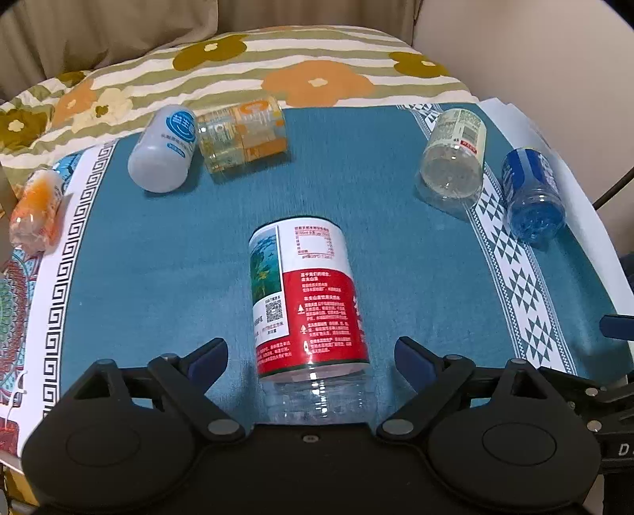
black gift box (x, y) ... Not in this picture.
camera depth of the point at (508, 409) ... 5.9 cm.
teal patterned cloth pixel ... (159, 246)
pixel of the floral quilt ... (317, 83)
